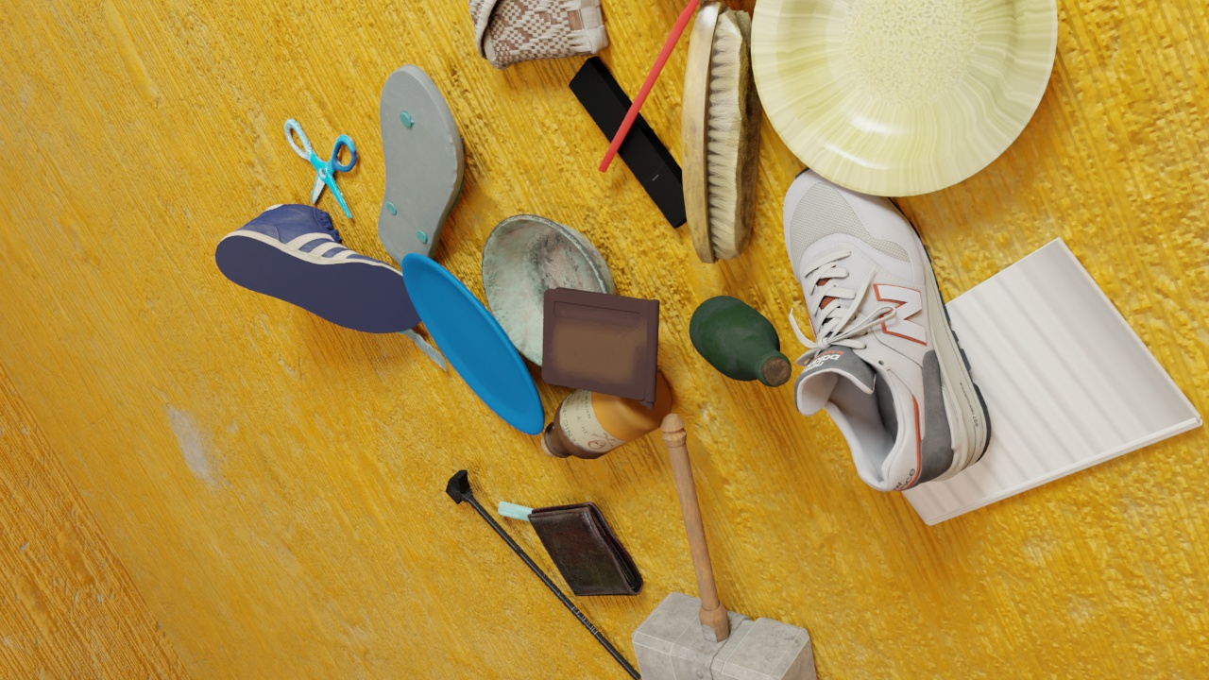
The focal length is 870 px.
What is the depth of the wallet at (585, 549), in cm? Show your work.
Edge pixels: (528, 515), (641, 590)
True size across the line of sight ≈ 14.8 cm
Size in pixels = sqrt((641 - 528)^2 + (590 - 515)^2) = 136 px
Depth = focal length * true size / size in pixels = 870 * 14.8 / 136 = 94.7 cm
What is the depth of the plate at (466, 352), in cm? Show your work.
Edge pixels: (405, 256), (543, 429)
True size across the line of sight ≈ 22.6 cm
Size in pixels = sqrt((543 - 405)^2 + (429 - 256)^2) = 221 px
Depth = focal length * true size / size in pixels = 870 * 22.6 / 221 = 89.0 cm
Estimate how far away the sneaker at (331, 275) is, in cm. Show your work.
Edge pixels: (219, 241), (420, 321)
True size across the line of sight ≈ 25.0 cm
Size in pixels = sqrt((420 - 219)^2 + (321 - 241)^2) = 216 px
Depth = focal length * true size / size in pixels = 870 * 25.0 / 216 = 100.7 cm
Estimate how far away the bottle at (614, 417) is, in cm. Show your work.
Edge pixels: (541, 436), (673, 404)
True size across the line of sight ≈ 13.0 cm
Size in pixels = sqrt((673 - 541)^2 + (436 - 404)^2) = 136 px
Depth = focal length * true size / size in pixels = 870 * 13.0 / 136 = 83.2 cm
